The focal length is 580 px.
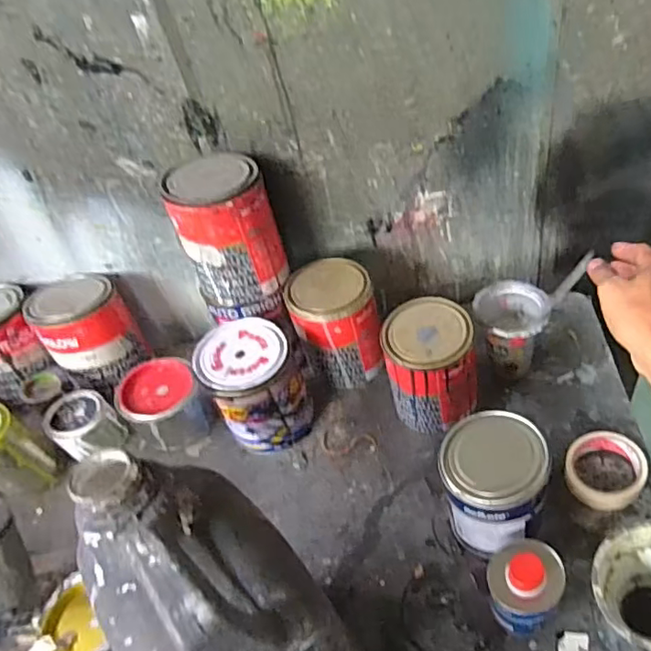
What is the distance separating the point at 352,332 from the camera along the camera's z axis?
29.52 inches

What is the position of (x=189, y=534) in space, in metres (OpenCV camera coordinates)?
(-0.085, 0.139, 0.391)

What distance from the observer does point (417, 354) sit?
25.98 inches

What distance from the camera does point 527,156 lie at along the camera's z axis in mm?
771

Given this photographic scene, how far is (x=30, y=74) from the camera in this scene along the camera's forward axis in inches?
29.35

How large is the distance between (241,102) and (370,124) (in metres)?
0.14

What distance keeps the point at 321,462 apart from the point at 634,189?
573 mm

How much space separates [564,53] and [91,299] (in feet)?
2.14

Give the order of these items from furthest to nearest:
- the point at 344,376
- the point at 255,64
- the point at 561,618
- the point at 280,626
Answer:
the point at 344,376 → the point at 255,64 → the point at 561,618 → the point at 280,626

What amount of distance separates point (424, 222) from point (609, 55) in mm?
296

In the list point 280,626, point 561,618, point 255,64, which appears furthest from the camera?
point 255,64

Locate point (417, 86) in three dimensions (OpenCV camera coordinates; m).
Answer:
(0.118, -0.264, 0.722)

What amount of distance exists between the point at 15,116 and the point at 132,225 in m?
0.15

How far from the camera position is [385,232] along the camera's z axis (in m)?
0.85

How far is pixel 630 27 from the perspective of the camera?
0.66 metres

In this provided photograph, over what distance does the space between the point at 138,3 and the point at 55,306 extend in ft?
1.20

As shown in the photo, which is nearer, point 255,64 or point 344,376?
point 255,64

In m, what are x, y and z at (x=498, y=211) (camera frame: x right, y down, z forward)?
(0.250, -0.154, 0.826)

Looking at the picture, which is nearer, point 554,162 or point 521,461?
point 521,461

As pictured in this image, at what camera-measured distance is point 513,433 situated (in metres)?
0.54

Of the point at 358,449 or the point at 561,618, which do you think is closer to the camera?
the point at 561,618

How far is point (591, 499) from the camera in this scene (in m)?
0.59

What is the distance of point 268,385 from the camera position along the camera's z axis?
0.68 metres
